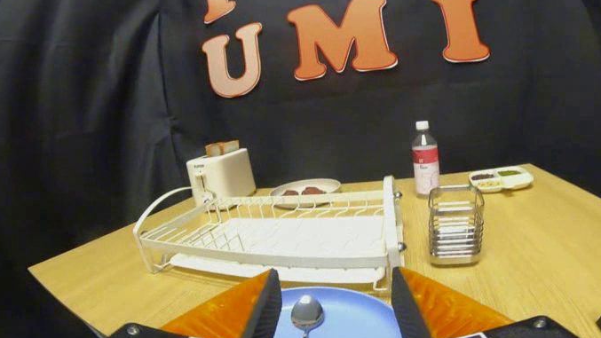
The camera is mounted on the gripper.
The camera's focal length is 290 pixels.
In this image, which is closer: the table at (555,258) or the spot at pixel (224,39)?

The table at (555,258)

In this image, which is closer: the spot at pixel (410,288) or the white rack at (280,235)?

The spot at pixel (410,288)

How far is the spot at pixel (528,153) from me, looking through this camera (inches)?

28.3 inches

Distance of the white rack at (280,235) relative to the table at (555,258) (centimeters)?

45.2 centimeters

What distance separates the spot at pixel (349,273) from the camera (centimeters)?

35.2 centimeters

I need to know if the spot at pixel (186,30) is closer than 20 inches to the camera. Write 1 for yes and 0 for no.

0

